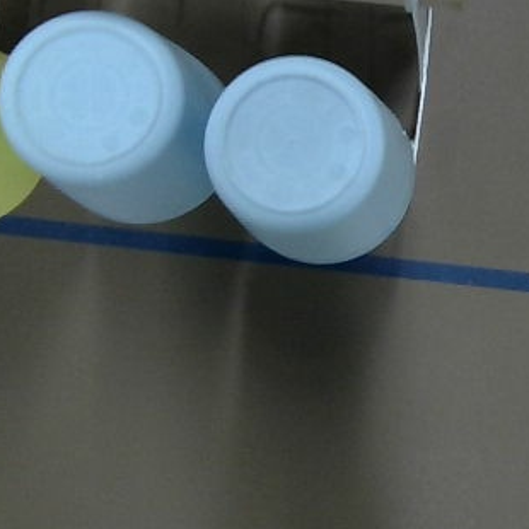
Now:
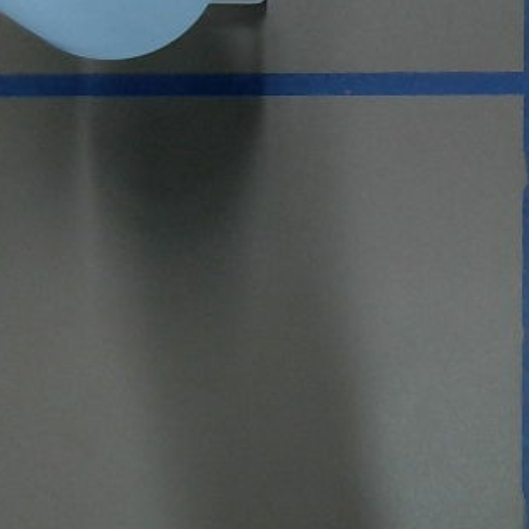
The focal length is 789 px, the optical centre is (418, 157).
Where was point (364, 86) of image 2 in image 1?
[484, 279]
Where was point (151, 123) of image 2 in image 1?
[298, 290]
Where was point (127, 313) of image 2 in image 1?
[254, 455]
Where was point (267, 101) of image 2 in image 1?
[399, 283]
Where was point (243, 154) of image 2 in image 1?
[373, 326]
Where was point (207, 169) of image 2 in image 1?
[341, 336]
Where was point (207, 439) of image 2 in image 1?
out of view
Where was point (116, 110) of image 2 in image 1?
[270, 275]
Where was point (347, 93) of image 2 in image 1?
[469, 283]
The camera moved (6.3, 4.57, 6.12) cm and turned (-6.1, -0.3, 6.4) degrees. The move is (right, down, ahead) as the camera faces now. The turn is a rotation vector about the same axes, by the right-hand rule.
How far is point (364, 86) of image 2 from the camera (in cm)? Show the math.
Same point in image 1: (484, 279)
Lens distortion: small
Corrected for the turn = (484, 279) rotated by (6.1, 0.3, -6.4) degrees = (496, 186)
Disparity in x = 496 - 364 = 132 px
Pixels from centre = 496 - 418 = 78 px
Depth = (focal length × move right - pixels from centre × move ahead) / disparity = (789 × 6.3 - 78 × 6.12) / 132 = (4970.7 - 477.36) / 132 = 4493.34 / 132 = 34.0 cm
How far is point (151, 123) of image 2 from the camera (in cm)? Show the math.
Same point in image 1: (298, 290)
Lens distortion: small
Corrected for the turn = (298, 290) rotated by (6.1, 0.3, -6.4) degrees = (314, 217)
Disparity in x = 314 - 151 = 163 px
Pixels from centre = 314 - 418 = -104 px
Depth = (focal length × move right - pixels from centre × move ahead) / disparity = (789 × 6.3 - (-104) × 6.12) / 163 = (4970.7 - (-636.48)) / 163 = 5607.18 / 163 = 34.4 cm
